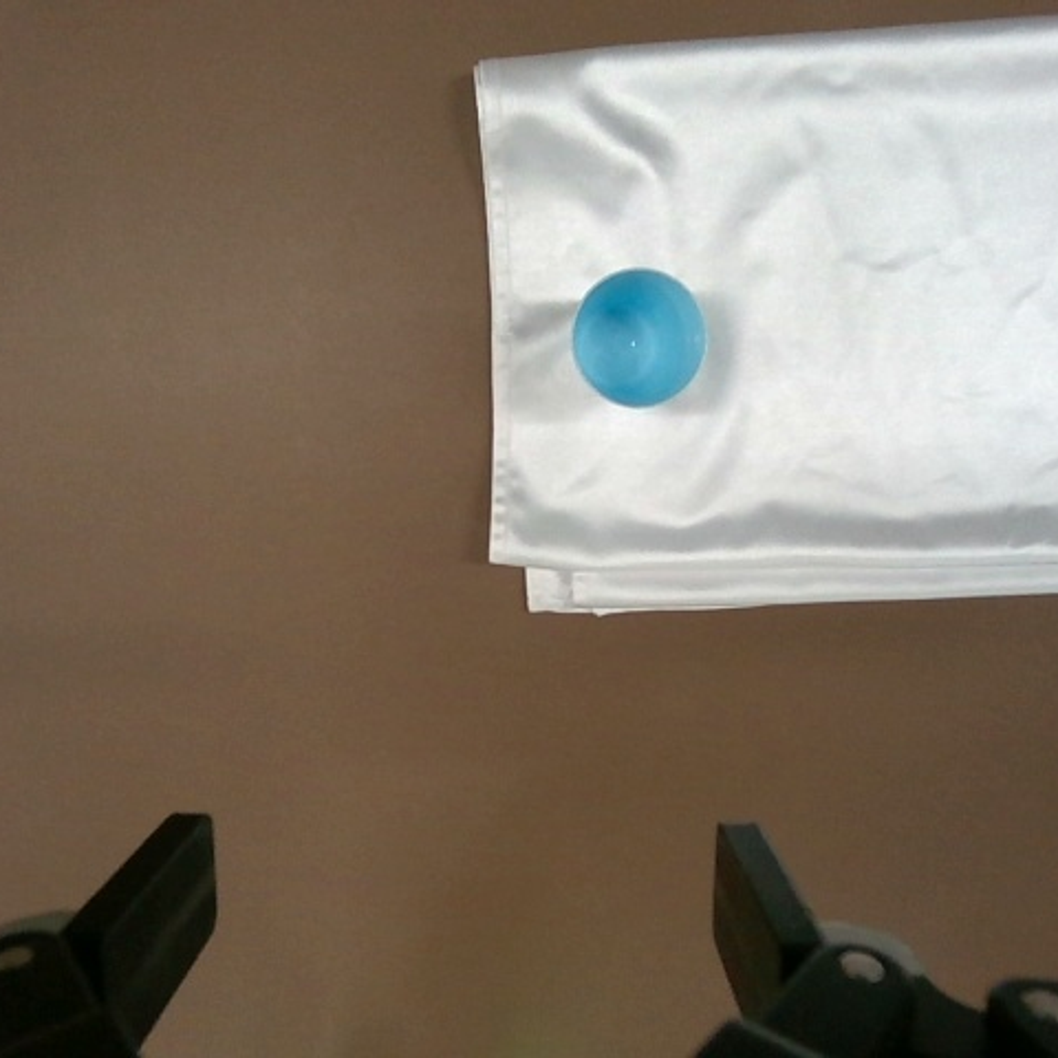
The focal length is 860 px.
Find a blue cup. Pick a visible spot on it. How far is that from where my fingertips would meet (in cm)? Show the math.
Where the fingertips would meet: pixel (466, 861), depth ≈ 16.4 cm
Blue cup: pixel (640, 338), depth ≈ 46.5 cm
Forward = object depth - fingertip depth = 46.5 - 16.4 = 30.1 cm
Right of the fingertips ≈ 7.5 cm
Down from the fingertips ≈ -17.1 cm
Distance = sqrt(forward^2 + right^2 + down^2) = sqrt(30.1^2 + 7.5^2 + (-17.1)^2) = 35.4 cm
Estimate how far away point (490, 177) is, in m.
0.534
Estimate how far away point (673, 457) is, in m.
0.563
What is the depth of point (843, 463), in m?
0.558
